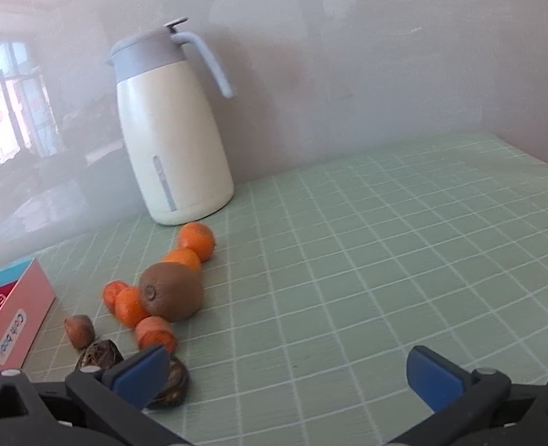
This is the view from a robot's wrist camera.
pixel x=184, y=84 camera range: 44cm
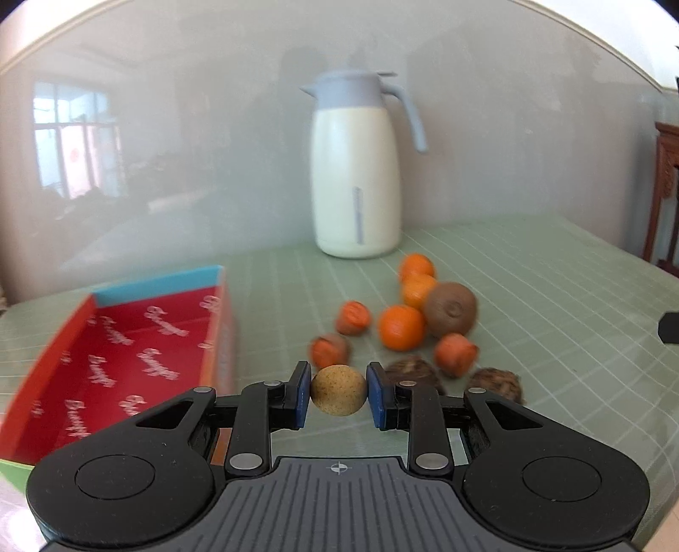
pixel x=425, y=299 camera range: 25cm
